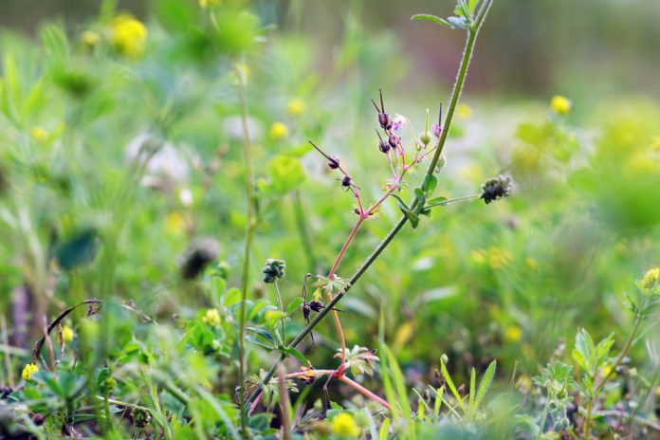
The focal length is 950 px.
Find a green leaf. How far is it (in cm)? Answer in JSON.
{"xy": [485, 383], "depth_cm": 33.4}
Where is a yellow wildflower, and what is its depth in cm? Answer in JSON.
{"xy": [128, 35], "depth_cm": 30.4}
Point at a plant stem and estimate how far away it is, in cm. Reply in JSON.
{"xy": [330, 296], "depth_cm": 32.4}
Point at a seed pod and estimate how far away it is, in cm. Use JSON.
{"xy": [199, 257], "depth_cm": 32.1}
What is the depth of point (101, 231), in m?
0.290
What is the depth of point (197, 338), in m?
0.331
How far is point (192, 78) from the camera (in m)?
0.301
